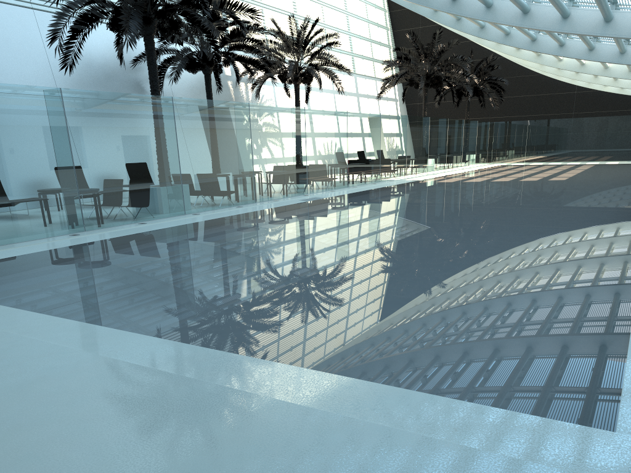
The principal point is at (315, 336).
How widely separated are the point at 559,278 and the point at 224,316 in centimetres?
383

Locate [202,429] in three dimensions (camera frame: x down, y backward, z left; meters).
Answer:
(0.52, -3.00, 0.63)

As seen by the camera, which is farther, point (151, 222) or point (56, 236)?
point (151, 222)

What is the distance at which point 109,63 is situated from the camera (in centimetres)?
1848

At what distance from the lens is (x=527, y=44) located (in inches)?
738

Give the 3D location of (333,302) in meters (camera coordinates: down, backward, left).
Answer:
(-0.35, -5.53, -0.19)

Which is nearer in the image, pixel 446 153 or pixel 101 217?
pixel 101 217

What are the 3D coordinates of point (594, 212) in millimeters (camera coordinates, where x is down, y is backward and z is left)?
(-2669, -11534, -5986)

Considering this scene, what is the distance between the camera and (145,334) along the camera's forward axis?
4730 millimetres

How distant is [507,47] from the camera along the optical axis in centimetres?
2438

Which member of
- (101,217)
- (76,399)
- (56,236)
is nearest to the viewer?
(76,399)

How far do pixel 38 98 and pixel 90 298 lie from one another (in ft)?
19.2

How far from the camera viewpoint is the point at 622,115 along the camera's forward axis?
1313 inches

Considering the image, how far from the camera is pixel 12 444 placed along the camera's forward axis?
2911mm

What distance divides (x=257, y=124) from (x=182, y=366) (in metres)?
12.6

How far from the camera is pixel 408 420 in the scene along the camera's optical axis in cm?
307

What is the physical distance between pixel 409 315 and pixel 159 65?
60.6ft

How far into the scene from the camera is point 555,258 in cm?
717

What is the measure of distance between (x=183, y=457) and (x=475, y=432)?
155 centimetres

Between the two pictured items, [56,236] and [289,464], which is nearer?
[289,464]

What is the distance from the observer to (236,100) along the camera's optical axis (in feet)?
78.4

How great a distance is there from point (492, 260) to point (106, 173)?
8.03m

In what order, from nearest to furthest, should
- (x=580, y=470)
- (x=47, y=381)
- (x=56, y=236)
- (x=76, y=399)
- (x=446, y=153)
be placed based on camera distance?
(x=580, y=470) < (x=76, y=399) < (x=47, y=381) < (x=56, y=236) < (x=446, y=153)
